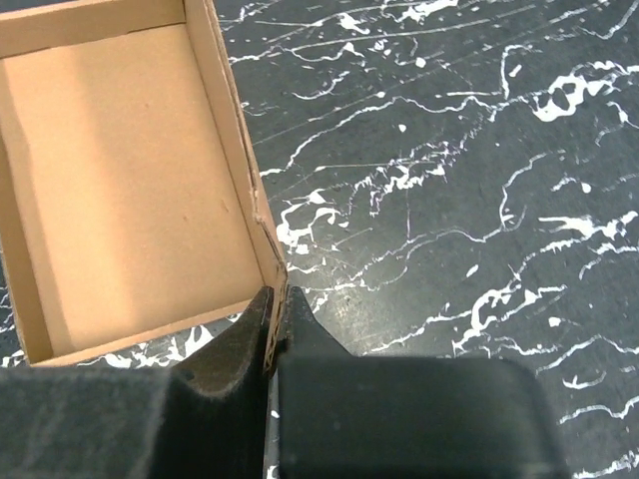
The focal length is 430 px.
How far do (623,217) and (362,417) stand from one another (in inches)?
12.70

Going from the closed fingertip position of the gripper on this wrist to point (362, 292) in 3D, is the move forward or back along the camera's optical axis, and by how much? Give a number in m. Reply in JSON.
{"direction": "forward", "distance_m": 0.121}

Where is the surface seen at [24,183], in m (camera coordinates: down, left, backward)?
(-0.035, 0.183, -0.259)

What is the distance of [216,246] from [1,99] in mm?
168

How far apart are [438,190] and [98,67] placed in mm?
235

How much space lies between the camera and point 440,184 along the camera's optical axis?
28.3 cm

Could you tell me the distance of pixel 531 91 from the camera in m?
0.297

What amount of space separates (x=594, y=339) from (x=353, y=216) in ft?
0.553

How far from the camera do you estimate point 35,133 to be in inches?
10.43

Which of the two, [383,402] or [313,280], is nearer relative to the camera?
[383,402]

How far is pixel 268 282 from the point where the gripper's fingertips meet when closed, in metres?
0.112

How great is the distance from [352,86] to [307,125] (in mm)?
41

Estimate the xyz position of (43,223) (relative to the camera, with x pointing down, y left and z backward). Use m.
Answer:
(-0.010, 0.169, -0.257)

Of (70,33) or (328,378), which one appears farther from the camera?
(70,33)

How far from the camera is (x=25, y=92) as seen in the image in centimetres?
26.8

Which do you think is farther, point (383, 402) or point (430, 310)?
point (430, 310)

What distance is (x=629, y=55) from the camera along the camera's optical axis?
0.305m

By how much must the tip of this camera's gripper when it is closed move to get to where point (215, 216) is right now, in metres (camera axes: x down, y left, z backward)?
(-0.034, 0.051, -0.120)

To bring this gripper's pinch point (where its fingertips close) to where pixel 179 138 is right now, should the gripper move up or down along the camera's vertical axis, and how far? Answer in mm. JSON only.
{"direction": "up", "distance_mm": 84}

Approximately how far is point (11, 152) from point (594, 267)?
14.81 inches

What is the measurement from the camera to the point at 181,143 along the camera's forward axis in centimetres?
27.4

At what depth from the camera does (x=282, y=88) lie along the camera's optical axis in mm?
287

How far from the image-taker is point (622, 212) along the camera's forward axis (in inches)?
11.33

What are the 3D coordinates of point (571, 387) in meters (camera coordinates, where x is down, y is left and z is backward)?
(0.091, -0.154, -0.269)

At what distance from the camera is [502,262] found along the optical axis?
278 millimetres
